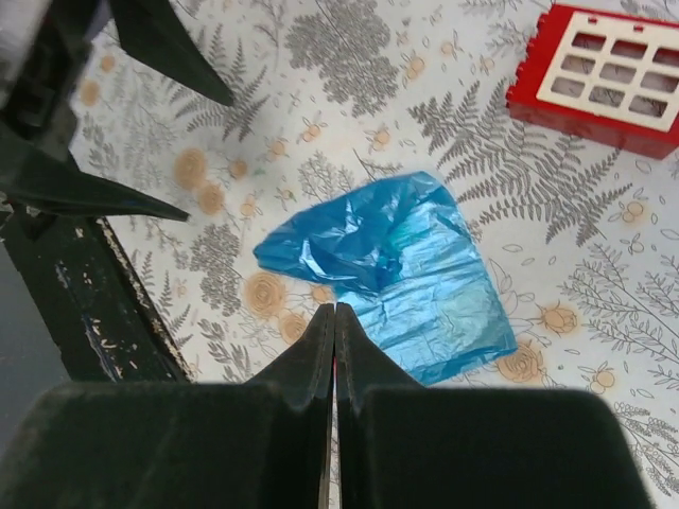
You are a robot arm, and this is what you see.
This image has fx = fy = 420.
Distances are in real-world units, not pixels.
Going straight from the point at (387,188) to the point at (192,105) covers 9.1 in.
Going straight from the point at (81,226) to the point at (378,204) covers 14.2 in.
Of the two, the point at (81,226) and the point at (540,32), the farther is the point at (81,226).
Of the point at (192,105) and the point at (646,373), the camera is farther from the point at (192,105).
The camera is separated from the point at (378,204) by 11.5 in.
From the lens, the point at (313,238) is about 12.2 in away.
